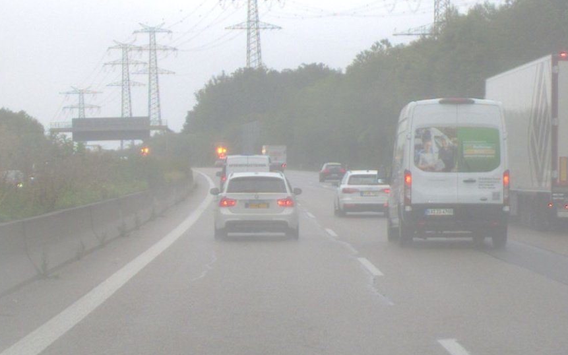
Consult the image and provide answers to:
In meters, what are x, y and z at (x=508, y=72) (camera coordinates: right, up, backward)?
(4.88, 2.28, -49.22)

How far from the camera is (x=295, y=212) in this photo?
44.8 m

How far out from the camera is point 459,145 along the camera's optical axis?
40234mm

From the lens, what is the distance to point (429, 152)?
132 feet

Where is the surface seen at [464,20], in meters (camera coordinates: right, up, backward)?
(3.94, 3.38, -49.14)

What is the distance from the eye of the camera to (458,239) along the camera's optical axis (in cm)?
4014

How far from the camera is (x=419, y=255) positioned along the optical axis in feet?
161

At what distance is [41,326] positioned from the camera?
21.8 meters

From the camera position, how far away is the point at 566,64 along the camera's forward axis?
161 feet

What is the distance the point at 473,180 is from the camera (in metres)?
40.2

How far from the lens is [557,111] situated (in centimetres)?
4903
